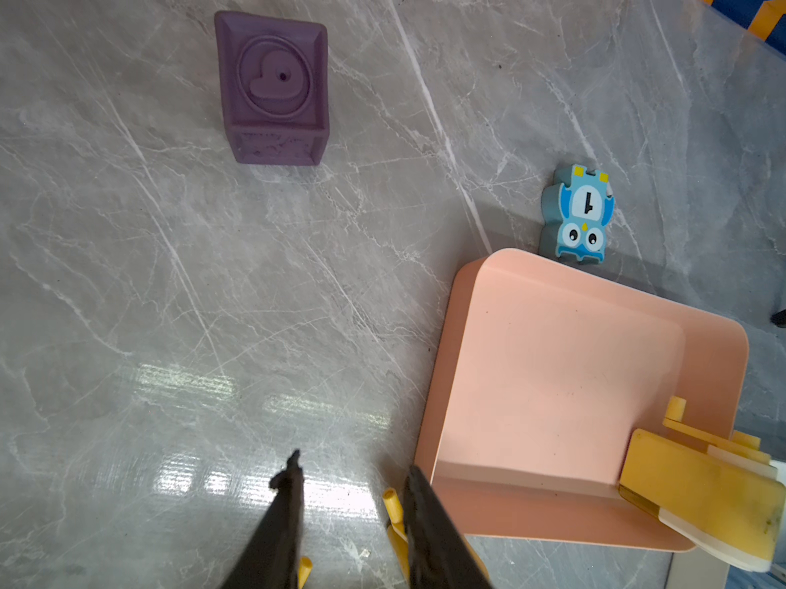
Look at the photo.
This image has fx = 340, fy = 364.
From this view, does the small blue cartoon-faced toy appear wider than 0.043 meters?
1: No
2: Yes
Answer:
2
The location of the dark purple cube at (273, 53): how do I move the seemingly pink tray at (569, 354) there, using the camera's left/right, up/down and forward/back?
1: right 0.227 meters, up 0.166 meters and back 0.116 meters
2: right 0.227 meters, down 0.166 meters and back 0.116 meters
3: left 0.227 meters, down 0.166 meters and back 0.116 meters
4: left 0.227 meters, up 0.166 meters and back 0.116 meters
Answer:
4
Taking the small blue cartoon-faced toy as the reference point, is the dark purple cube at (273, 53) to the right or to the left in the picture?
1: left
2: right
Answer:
1
